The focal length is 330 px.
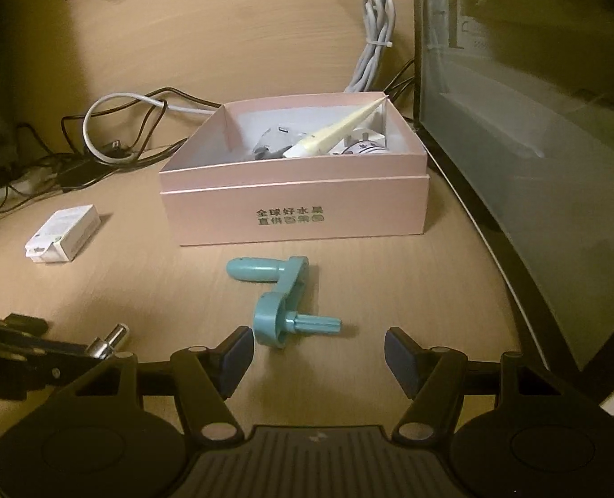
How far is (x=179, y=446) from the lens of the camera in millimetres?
49

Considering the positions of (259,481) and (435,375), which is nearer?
(259,481)

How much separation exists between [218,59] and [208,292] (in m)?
0.351

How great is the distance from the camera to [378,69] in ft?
1.254

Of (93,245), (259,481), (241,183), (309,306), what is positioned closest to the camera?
(259,481)

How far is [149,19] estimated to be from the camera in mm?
354

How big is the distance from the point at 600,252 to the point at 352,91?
371 millimetres

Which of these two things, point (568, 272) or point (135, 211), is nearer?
point (568, 272)

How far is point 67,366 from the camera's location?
12.4 cm

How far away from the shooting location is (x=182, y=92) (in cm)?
42.6

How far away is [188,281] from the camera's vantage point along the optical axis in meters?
0.230

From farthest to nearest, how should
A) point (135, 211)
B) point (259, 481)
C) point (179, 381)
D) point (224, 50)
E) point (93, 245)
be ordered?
point (224, 50)
point (135, 211)
point (93, 245)
point (179, 381)
point (259, 481)

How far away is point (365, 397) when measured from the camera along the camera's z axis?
0.149m

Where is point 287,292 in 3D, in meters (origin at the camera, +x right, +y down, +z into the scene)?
(-0.011, 0.025, 0.186)

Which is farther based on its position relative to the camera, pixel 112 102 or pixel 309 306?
pixel 112 102

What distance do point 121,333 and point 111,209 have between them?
8.48 inches

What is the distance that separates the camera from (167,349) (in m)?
0.182

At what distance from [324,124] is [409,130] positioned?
16.3 cm

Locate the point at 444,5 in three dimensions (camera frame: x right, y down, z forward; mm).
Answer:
(146, -268, 267)

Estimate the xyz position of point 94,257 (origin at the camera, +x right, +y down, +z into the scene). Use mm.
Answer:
(-200, 7, 267)

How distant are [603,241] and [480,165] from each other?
131 mm

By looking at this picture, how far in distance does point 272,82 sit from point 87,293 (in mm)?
354

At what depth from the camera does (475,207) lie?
0.213 m
